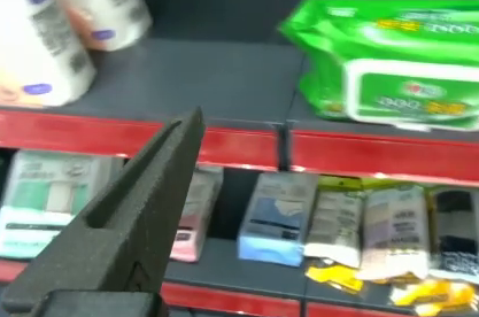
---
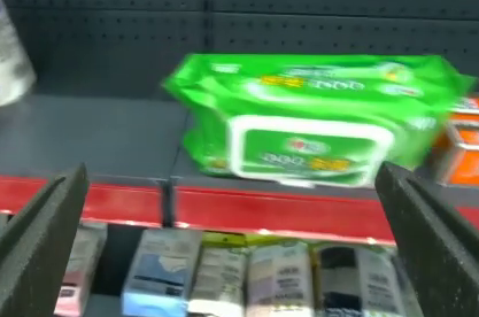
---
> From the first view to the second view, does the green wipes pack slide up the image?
No
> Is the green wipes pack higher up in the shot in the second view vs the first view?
No
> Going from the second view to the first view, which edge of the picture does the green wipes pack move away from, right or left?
Left
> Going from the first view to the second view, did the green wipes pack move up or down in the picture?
Down
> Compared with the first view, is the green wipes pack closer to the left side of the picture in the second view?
Yes
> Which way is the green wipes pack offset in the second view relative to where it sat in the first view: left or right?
Left
